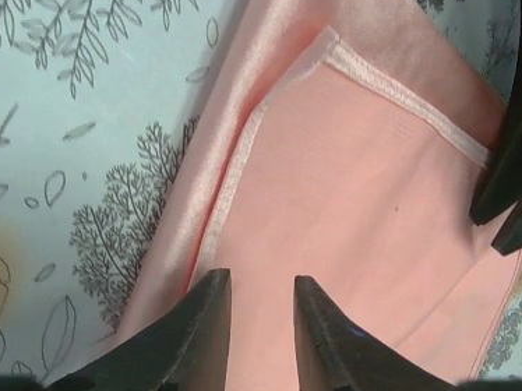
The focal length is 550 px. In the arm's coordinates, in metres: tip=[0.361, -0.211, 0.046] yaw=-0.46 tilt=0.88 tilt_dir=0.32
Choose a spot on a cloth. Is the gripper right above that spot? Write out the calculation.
Cloth: at (337, 155)
Where the gripper would land: (212, 262)
Gap right in the image ≈ 0.052 m
Gap up in the image ≈ 0.027 m
Image right, in the arm's axes = (cos(yaw), sin(yaw)) = (cos(-0.46), sin(-0.46)) = (0.896, -0.444)
Image up, in the arm's axes = (-sin(yaw), cos(yaw)) = (0.444, 0.896)
Move = gap right * image right + gap up * image up = 0.052 * (0.896, -0.444) + 0.027 * (0.444, 0.896) = (0.059, 0.001) m
Target = tip + move = (0.361, -0.211) + (0.059, 0.001) = (0.420, -0.210) m
Length of the move = sqrt(0.059^2 + 0.001^2) = 0.059 m
Lined up (within 0.02 m)? 0.059 >= 0.02, so no
